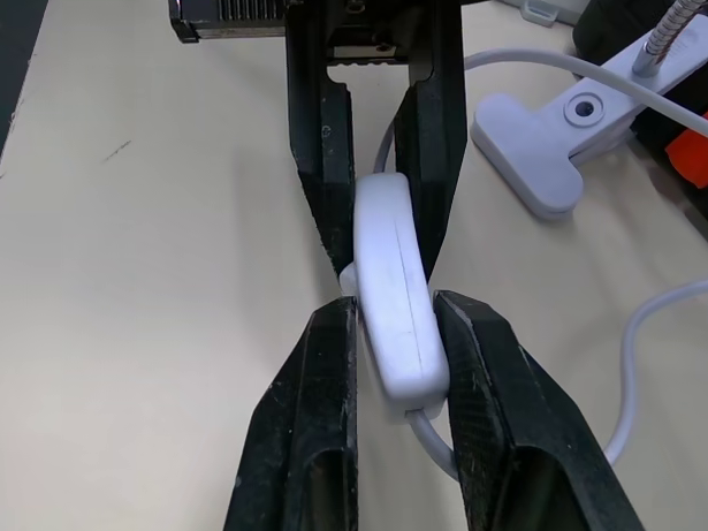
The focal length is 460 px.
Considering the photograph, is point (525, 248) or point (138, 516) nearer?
point (138, 516)

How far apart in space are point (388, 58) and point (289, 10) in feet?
0.109

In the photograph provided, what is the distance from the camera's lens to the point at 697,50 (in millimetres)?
207

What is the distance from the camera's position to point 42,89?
20.7 cm

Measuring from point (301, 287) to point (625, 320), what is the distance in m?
0.150

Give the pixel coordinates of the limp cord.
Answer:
(629, 350)

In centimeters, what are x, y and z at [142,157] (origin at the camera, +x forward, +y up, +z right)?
(20.0, 4.8, -9.4)

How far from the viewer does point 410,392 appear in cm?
8.5

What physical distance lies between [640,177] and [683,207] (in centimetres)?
2.8

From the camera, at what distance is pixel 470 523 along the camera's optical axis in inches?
2.98

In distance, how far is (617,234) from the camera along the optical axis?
0.769ft

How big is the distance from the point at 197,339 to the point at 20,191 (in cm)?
9.8

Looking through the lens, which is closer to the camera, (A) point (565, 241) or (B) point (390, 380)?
(B) point (390, 380)

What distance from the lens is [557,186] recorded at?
0.216 m

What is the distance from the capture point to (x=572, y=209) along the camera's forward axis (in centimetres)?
21.7

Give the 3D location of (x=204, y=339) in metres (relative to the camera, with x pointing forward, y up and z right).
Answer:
(0.169, -0.028, -0.056)

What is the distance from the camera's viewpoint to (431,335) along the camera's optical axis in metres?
0.088

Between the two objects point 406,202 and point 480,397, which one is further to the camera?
point 406,202
